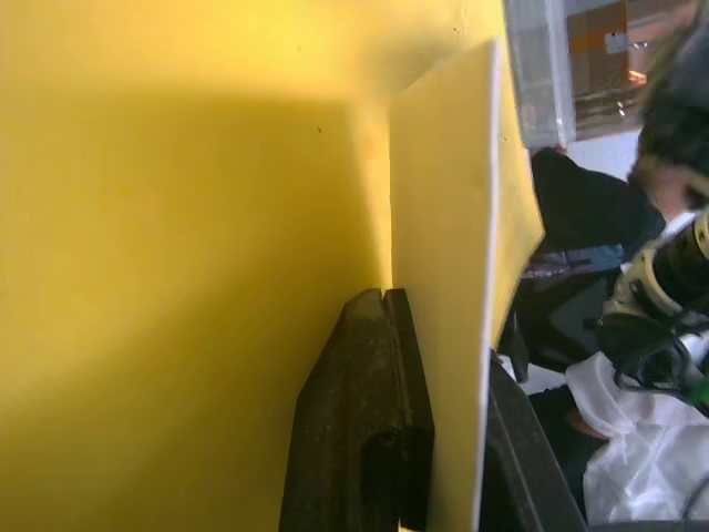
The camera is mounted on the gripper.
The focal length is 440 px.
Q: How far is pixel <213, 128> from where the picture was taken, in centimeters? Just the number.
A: 7.6
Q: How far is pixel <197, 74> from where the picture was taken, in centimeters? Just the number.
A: 7.5
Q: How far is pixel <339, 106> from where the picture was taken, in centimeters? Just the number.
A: 10.7
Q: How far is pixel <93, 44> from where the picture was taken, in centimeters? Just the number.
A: 6.1
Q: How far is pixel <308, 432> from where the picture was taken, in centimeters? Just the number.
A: 6.0
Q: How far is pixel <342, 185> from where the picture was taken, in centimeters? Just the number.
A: 10.5
